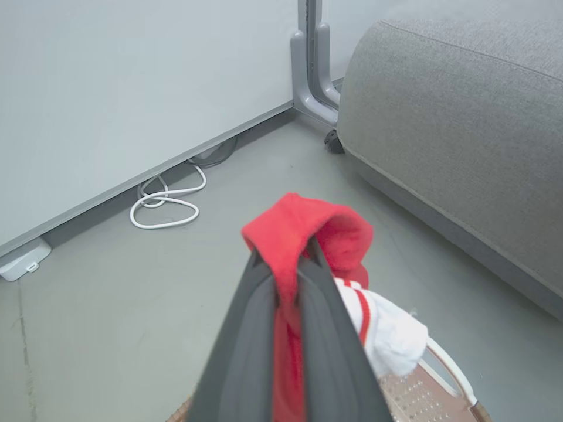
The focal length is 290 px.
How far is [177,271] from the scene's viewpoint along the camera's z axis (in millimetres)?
552

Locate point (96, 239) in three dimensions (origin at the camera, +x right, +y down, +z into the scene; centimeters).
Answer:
(-38.9, 6.0, 61.7)

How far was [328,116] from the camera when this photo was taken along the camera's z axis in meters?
0.719

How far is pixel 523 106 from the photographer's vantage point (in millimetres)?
282

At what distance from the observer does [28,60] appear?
1.308 feet

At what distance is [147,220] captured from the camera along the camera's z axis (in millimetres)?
638

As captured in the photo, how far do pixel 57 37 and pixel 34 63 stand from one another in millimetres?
49

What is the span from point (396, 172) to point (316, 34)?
42.9 centimetres

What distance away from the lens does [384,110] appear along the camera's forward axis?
0.426m

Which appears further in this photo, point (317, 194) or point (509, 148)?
point (317, 194)

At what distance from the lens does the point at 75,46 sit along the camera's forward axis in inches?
16.59

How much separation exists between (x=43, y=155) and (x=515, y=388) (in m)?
0.811

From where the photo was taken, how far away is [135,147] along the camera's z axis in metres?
0.573

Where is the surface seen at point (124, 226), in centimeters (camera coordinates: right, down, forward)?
(-33.9, 3.3, 63.2)

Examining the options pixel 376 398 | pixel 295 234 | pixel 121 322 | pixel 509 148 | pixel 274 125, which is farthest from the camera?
pixel 274 125

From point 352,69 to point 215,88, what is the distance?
29.1 cm

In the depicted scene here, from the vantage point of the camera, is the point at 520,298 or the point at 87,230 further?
the point at 87,230

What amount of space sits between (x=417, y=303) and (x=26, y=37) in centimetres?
70.5

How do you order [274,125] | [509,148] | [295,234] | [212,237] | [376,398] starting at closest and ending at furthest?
[376,398]
[295,234]
[509,148]
[212,237]
[274,125]

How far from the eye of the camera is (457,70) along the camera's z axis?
1.066 feet

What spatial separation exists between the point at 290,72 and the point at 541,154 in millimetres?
564

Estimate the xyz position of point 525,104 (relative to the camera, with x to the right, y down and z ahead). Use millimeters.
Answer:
(259, -114, 281)

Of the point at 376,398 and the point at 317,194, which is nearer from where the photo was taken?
the point at 376,398
